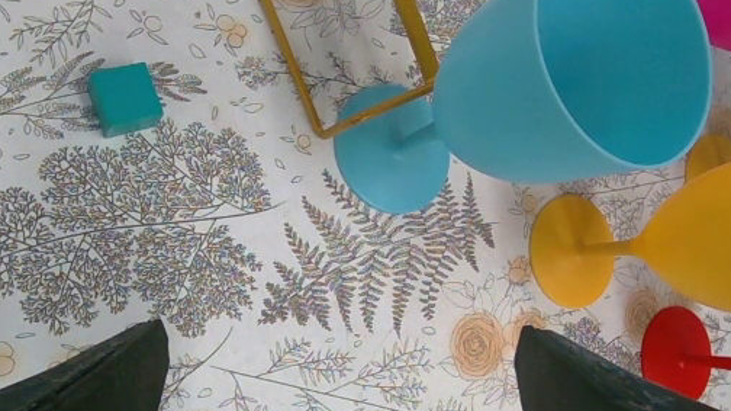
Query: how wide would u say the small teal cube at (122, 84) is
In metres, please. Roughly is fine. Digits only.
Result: 0.03
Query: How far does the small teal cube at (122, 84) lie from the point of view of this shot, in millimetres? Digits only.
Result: 275
